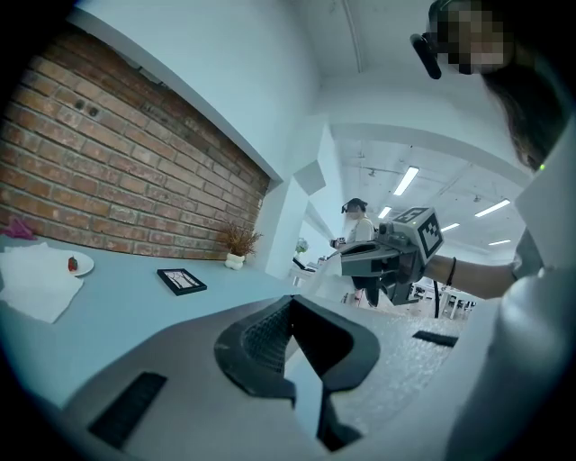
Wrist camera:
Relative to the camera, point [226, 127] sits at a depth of 0.525 m.
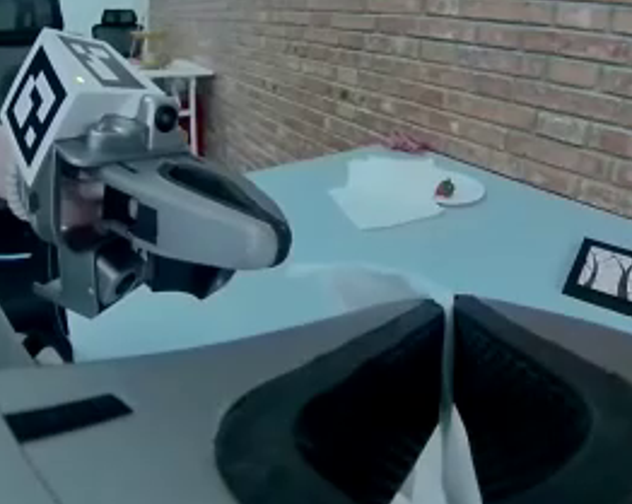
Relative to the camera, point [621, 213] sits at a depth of 0.550 m.
